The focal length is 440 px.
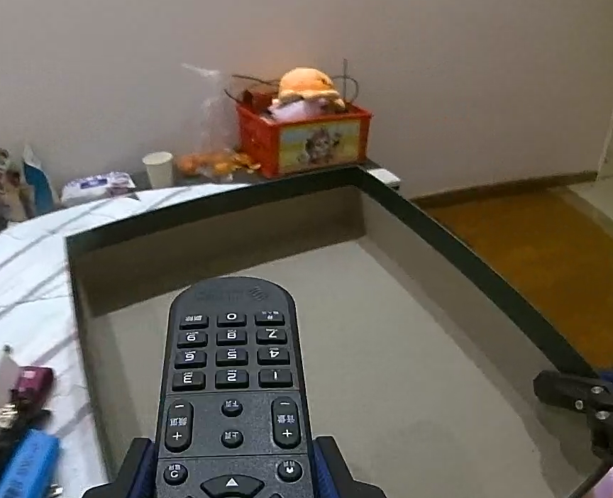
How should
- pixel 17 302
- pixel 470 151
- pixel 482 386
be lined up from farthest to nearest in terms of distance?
pixel 470 151 → pixel 17 302 → pixel 482 386

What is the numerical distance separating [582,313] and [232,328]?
175.2 centimetres

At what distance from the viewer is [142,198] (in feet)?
1.430

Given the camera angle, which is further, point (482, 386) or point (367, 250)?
point (367, 250)

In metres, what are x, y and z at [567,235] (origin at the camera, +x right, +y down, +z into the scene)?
(1.342, -0.138, 1.967)

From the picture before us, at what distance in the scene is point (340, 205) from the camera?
358mm

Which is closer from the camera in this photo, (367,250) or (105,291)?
(105,291)

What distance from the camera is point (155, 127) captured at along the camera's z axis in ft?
3.804

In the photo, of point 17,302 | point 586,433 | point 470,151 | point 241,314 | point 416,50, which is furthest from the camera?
point 470,151

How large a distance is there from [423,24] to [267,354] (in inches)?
63.21

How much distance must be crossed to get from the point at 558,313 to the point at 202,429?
1.675m

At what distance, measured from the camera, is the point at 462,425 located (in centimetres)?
22.8

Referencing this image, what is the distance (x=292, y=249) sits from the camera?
1.153 ft

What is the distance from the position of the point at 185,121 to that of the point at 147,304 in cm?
101.8

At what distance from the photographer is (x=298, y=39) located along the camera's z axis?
123.0 cm

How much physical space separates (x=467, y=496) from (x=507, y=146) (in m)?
2.136

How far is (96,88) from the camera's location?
3.343ft

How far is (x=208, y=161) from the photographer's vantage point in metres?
1.194

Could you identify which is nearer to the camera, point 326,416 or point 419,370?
point 326,416

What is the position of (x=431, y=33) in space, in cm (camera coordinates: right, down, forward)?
(48.4, -80.8, 144.1)

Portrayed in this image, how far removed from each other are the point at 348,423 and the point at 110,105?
1.112m

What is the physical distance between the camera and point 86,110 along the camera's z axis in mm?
1034

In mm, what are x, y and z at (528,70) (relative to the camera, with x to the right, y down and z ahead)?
(1086, -897, 1794)
